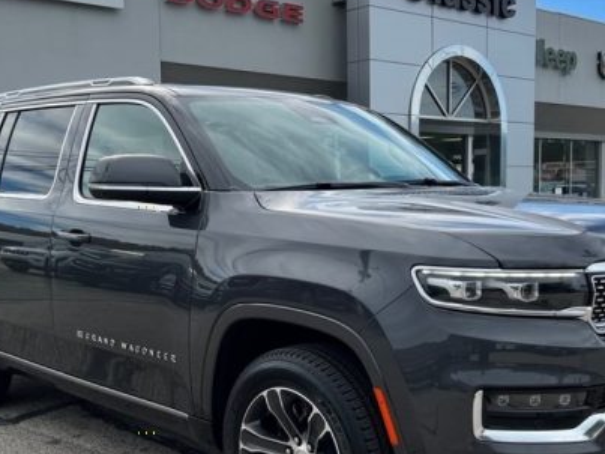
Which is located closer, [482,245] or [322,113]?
[482,245]

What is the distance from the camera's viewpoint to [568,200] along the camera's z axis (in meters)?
3.74

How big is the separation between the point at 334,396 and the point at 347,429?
13 cm

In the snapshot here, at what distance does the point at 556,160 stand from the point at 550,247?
27.5 m

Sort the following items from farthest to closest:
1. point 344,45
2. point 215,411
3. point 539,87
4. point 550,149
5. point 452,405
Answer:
point 550,149, point 539,87, point 344,45, point 215,411, point 452,405

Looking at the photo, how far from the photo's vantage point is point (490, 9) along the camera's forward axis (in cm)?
1992

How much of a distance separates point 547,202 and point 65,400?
3.78m

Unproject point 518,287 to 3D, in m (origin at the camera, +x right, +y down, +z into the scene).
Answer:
(0.74, 0.21, 2.77)

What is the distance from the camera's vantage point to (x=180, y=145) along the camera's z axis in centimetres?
386

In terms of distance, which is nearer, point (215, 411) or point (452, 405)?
point (452, 405)

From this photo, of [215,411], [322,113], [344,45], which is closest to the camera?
[215,411]

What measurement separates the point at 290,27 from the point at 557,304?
1548cm

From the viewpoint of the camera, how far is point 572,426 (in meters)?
2.75

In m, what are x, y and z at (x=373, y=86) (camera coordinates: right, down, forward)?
(1.51, -3.00, 17.65)

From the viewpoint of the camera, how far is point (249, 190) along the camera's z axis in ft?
11.9

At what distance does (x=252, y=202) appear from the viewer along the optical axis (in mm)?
3508

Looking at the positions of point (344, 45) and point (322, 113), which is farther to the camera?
point (344, 45)

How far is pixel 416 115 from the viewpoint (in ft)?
60.8

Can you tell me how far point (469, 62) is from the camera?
19.8m

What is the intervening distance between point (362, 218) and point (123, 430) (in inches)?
108

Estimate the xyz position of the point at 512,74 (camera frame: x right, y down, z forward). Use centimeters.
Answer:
(532, -385, 2083)

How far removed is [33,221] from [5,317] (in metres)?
0.70

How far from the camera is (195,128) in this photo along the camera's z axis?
389 cm
